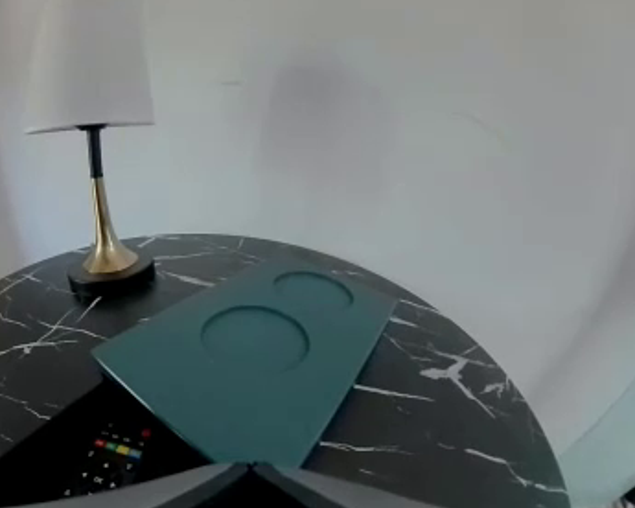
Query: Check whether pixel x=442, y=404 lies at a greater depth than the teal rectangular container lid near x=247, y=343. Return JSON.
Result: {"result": true}
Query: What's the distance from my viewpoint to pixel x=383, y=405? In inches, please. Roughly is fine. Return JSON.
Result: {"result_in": 9}
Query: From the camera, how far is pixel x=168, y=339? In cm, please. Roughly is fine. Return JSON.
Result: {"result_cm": 16}
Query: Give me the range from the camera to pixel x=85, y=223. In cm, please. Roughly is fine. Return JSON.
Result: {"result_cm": 59}
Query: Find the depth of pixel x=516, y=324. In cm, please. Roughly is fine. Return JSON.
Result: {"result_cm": 59}
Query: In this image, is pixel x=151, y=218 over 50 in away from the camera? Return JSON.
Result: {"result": false}
